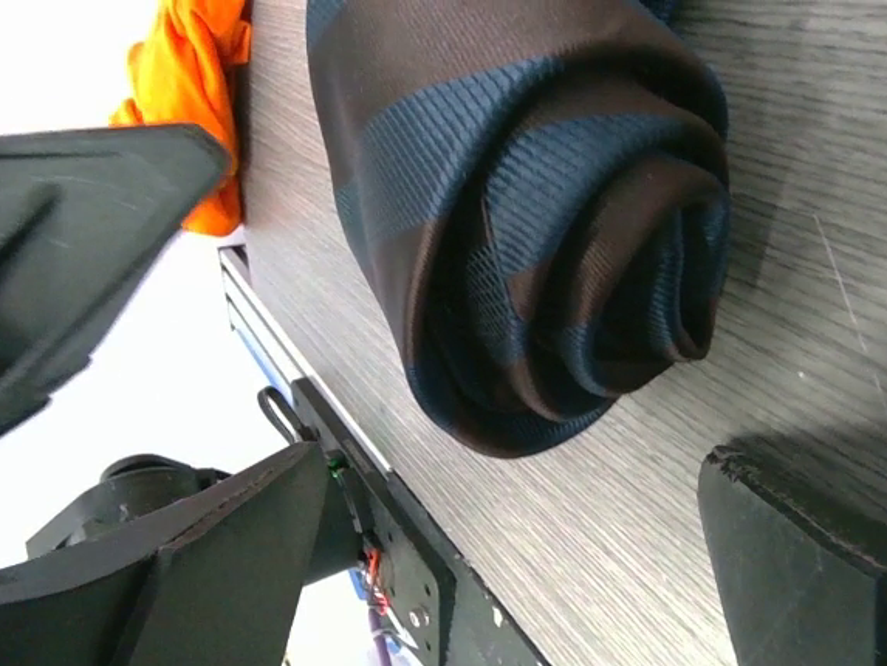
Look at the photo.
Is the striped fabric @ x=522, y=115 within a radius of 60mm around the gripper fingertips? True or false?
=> false
